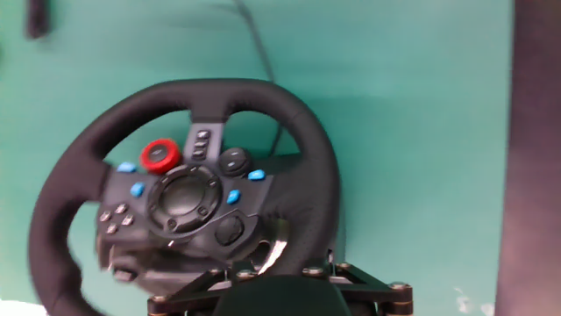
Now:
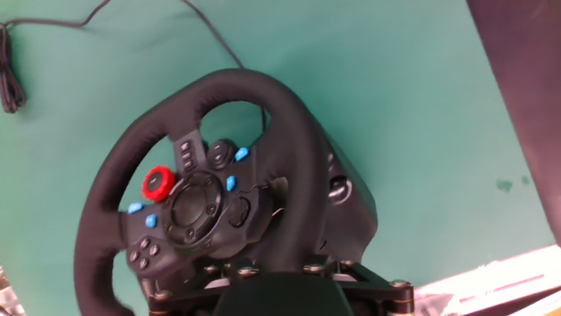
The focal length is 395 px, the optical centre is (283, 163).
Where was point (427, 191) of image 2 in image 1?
[388, 274]
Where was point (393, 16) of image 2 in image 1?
[428, 102]
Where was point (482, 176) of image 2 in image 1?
[445, 283]
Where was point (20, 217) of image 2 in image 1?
[7, 137]
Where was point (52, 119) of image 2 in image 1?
[66, 60]
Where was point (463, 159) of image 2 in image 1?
[434, 260]
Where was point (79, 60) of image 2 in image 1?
[112, 15]
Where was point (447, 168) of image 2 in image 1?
[416, 262]
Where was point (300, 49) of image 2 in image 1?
[326, 95]
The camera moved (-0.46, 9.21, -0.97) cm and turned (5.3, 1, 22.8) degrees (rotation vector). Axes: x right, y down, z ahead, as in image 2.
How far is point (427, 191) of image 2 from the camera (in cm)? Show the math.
Same point in image 1: (388, 274)
Lens distortion: small
Corrected for the turn = (388, 274) rotated by (-5.3, -1, -22.8) degrees = (426, 263)
Disparity in y = 263 - 191 = 72 px
Pixels from centre = 263 - 163 = 100 px
Depth = (focal length · move down - pixels from centre · move ahead) / disparity = (395 · 9.21 - 100 · (-0.97)) / 72 = (3637.95 - (-97)) / 72 = 3734.95 / 72 = 51.9 cm
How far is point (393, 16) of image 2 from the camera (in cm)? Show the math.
Same point in image 1: (428, 102)
Lens distortion: small
Corrected for the turn = (428, 102) rotated by (-5.3, -1, -22.8) degrees = (391, 90)
Disparity in y = 90 - 16 = 74 px
Pixels from centre = 90 - 163 = -73 px
Depth = (focal length · move down - pixels from centre · move ahead) / disparity = (395 · 9.21 - (-73) · (-0.97)) / 74 = (3637.95 - 70.81) / 74 = 3567.14 / 74 = 48.2 cm
